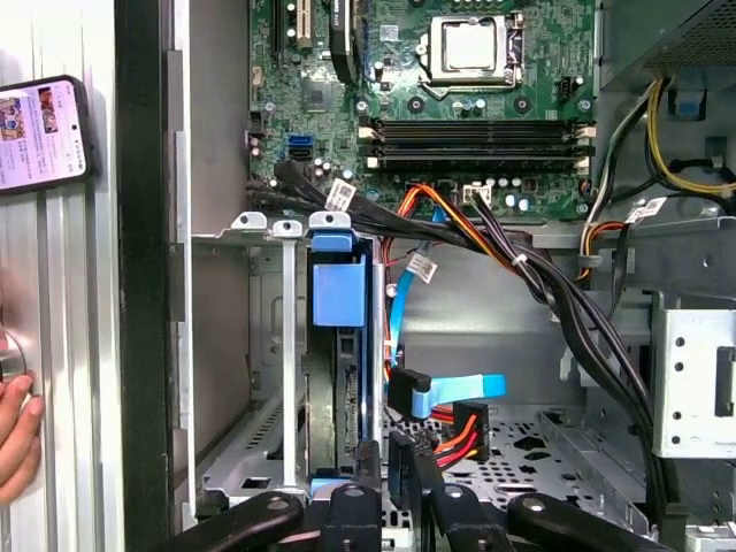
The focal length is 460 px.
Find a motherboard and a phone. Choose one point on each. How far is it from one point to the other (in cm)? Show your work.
Motherboard: at (461, 97), depth: about 32.1 cm
Phone: at (47, 148), depth: about 34.1 cm
Offset across the image: about 31.1 cm
Depth offset = 34.1 - 32.1 = 2.0 cm
Distance = sqrt(offset across the image^2 + depth offset^2) = sqrt(31.1^2 + 2.0^2) = 31.2 cm
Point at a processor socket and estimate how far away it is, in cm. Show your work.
Pixel: (466, 51)
Edges: (416, 50), (522, 50)
Size in the image = 522 - 416 = 106 px
Real size: about 7.4 cm
Distance = focal length * real size / size in the image = 460 * 7.4 / 106 = 32.1 cm
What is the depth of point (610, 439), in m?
0.296
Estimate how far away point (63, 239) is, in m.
0.358
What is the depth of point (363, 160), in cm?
32.5
